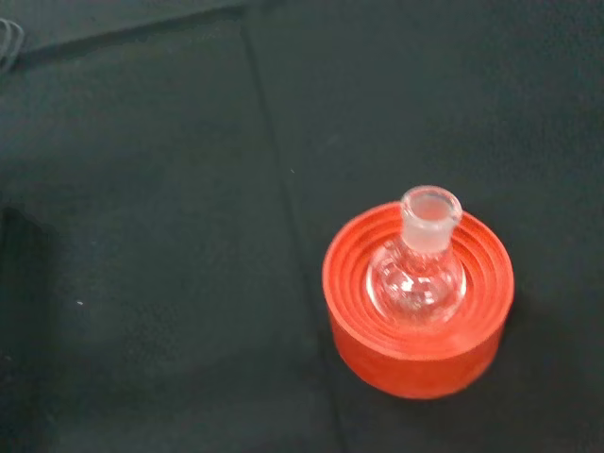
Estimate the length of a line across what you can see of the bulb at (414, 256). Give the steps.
Real size ≈ 4.4 cm
Endpoints: (372, 256), (455, 256)
Size in pixels = 455 − 372 = 83 px
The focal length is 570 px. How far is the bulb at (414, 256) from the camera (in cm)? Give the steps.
Distance from the camera = focal length × real size / size in pixels = 570 × 4.4 / 83 = 30.2 cm
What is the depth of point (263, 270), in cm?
36.3
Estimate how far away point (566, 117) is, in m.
0.411
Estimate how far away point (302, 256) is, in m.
0.366
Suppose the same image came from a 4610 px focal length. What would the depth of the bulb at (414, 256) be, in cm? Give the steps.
Distance from the camera = focal length × real size / size in pixels = 4610 × 4.4 / 83 = 244.4 cm
